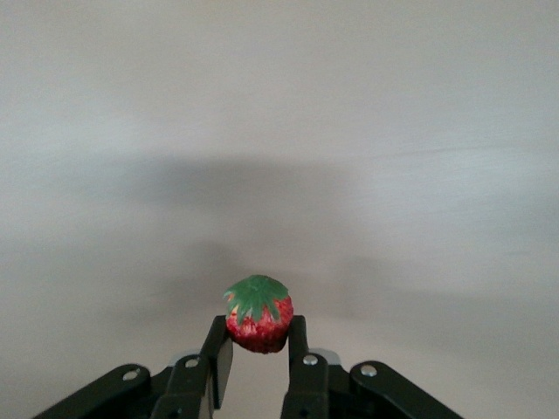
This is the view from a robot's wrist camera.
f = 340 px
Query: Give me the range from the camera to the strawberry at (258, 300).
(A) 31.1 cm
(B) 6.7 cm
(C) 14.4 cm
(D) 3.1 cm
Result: C
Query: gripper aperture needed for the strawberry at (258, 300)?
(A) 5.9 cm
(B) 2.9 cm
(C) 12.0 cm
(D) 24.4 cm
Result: B
